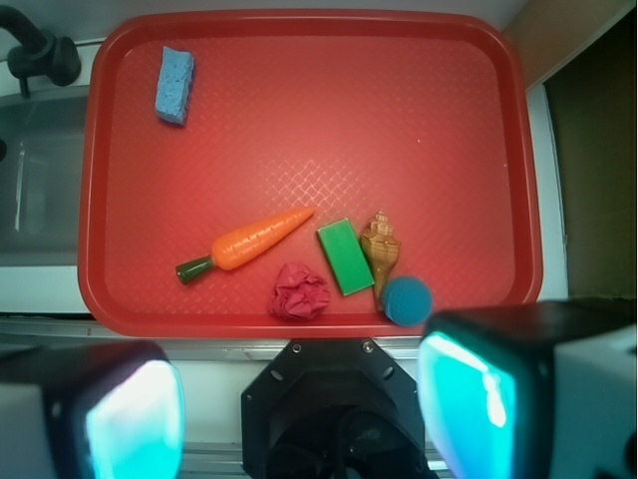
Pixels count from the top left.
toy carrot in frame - YES.
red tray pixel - (x=300, y=131)
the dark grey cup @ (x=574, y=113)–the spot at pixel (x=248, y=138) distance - Dark grey cup not found.
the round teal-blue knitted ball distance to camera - 275 millimetres.
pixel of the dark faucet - (x=35, y=51)
